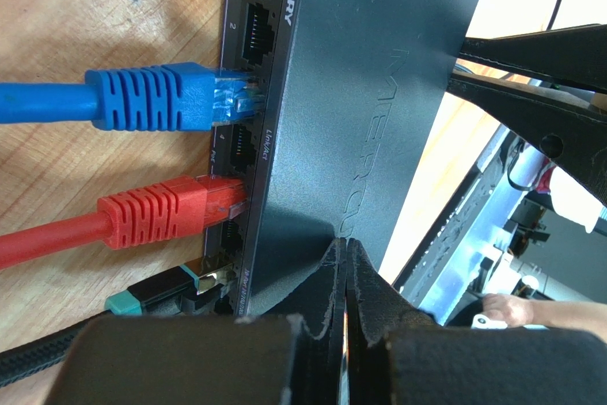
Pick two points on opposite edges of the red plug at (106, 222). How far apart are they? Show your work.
Real size ≈ 1.2 cm
Opposite edges: (100, 198), (113, 249)
Size in pixels = √((113 − 100)² + (249 − 198)²) = 53 px
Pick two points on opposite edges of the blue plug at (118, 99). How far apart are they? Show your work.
Real size ≈ 1.1 cm
Opposite edges: (118, 69), (118, 130)
Size in pixels = 130 − 69 = 61 px
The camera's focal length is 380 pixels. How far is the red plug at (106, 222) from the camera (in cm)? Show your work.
Depth = focal length × real size ÷ size in pixels = 380 × 1.2 ÷ 53 = 8.6 cm
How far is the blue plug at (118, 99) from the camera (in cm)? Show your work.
Depth = focal length × real size ÷ size in pixels = 380 × 1.1 ÷ 61 = 6.9 cm
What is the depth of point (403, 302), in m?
0.09
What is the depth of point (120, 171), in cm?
9.1
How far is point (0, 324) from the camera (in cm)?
8.5
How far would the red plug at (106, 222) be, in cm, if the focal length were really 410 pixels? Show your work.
Depth = focal length × real size ÷ size in pixels = 410 × 1.2 ÷ 53 = 9.3 cm
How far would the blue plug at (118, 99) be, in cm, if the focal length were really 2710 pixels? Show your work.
Depth = focal length × real size ÷ size in pixels = 2710 × 1.1 ÷ 61 = 48.9 cm
